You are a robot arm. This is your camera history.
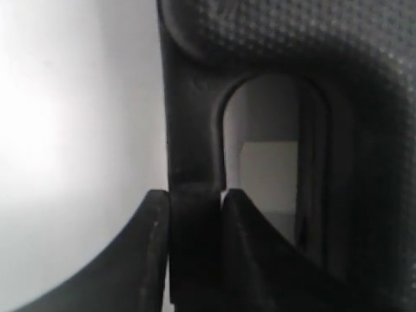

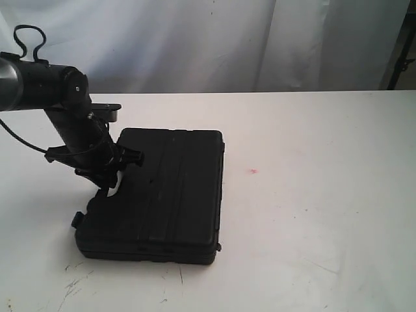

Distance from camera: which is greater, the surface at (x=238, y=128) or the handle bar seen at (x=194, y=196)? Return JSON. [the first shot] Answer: {"value": "surface at (x=238, y=128)"}
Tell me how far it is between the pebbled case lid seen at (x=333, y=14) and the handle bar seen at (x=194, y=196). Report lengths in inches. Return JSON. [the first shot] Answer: {"value_in": 2.2}
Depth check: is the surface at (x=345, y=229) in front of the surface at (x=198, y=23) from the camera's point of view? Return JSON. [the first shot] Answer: {"value": false}
